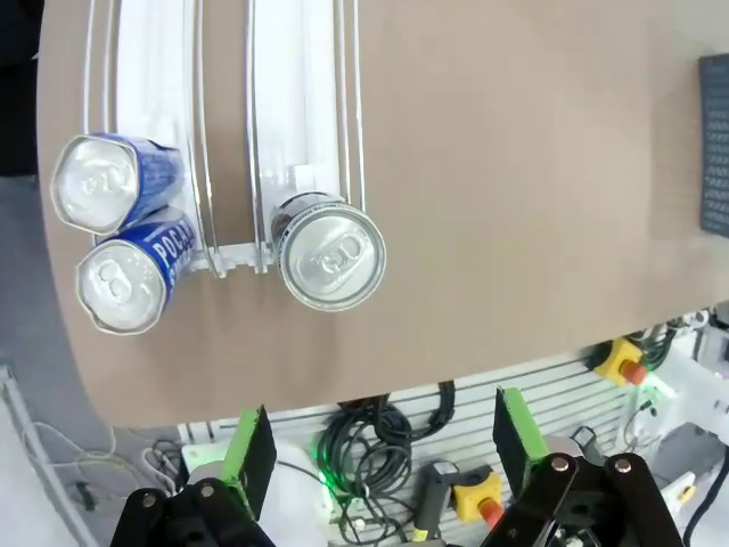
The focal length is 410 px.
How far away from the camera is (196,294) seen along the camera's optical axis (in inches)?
13.10

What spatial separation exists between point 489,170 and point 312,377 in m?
0.260

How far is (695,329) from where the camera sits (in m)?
0.750

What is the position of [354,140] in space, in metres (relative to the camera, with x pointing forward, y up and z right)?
(0.329, 0.129, -0.015)

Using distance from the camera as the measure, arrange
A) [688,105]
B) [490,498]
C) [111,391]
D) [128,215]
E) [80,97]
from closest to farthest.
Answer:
[128,215] → [80,97] → [111,391] → [688,105] → [490,498]

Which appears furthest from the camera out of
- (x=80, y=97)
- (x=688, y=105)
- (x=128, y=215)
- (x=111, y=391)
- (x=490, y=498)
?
(x=490, y=498)

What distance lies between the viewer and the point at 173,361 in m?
0.344

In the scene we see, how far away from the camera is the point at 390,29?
30.7 centimetres

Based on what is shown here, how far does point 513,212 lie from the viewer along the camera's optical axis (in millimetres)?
391

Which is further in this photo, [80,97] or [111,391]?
[111,391]

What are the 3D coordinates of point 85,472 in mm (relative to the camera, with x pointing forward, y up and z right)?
(1241, -700, -1132)

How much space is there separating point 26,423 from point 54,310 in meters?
0.515

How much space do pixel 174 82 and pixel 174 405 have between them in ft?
0.950

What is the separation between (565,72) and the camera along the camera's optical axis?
1.184 feet

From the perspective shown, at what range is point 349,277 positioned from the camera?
21.0cm

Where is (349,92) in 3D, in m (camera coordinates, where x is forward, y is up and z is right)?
(0.315, 0.168, -0.020)

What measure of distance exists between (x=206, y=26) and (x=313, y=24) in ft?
0.291

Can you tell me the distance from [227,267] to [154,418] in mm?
175

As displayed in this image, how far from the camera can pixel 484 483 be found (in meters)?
0.635

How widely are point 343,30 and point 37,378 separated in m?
1.523

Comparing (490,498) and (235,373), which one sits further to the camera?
(490,498)

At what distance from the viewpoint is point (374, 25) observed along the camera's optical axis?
0.992ft

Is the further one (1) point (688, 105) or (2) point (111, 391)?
(1) point (688, 105)
